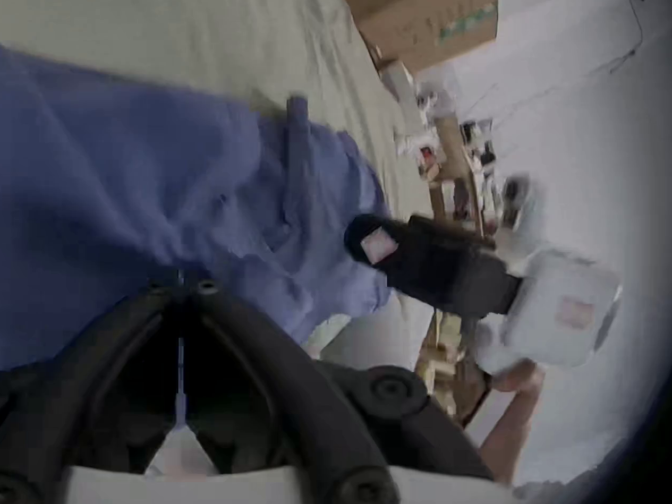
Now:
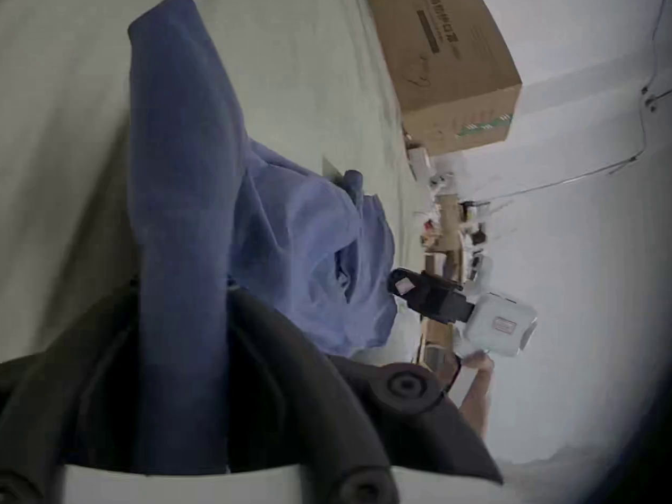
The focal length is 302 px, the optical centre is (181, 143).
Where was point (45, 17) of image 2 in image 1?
out of view
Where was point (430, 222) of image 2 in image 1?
[427, 149]
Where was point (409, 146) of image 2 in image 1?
[380, 62]
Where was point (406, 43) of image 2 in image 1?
out of view
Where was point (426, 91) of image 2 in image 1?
out of view
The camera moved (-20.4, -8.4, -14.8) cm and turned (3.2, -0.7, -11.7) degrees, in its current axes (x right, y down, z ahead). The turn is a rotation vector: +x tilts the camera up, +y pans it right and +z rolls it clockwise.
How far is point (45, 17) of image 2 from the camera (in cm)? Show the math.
Match in image 1: out of view, so can't triangulate
Depth by eye ≈ 12.2 cm
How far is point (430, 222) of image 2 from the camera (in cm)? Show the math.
Match in image 1: (427, 149)
Lens distortion: too large to triangulate
Depth by eye ≈ 106.7 cm
